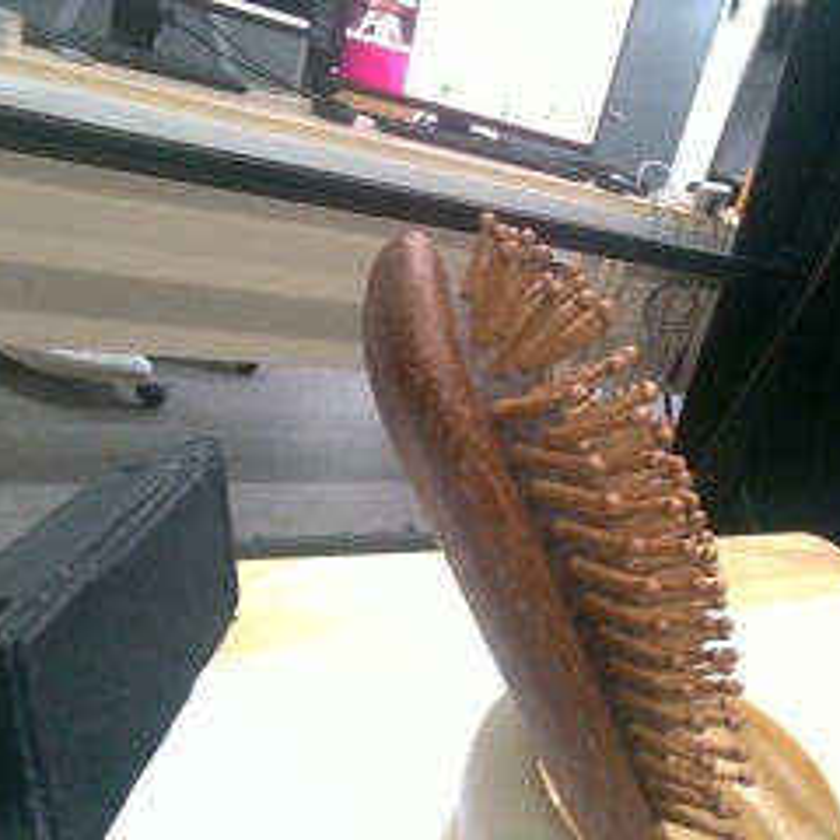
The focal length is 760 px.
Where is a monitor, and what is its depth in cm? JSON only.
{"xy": [498, 64], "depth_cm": 159.7}
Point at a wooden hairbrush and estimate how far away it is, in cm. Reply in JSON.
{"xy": [551, 481], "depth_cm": 10.3}
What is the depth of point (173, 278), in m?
1.233
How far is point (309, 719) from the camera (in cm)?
29.2
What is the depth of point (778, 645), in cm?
41.9
